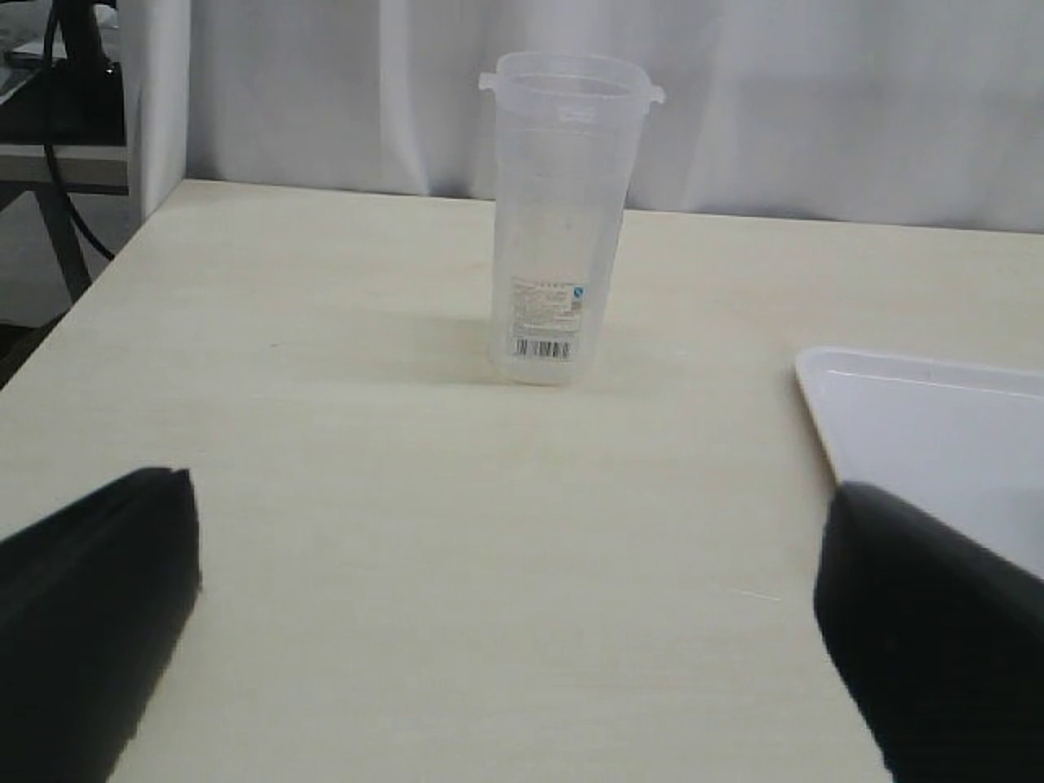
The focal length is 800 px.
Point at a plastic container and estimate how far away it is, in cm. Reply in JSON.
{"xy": [571, 113], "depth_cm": 37.2}
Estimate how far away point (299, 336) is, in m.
0.485
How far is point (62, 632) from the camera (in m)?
0.074
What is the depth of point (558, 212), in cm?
40.3
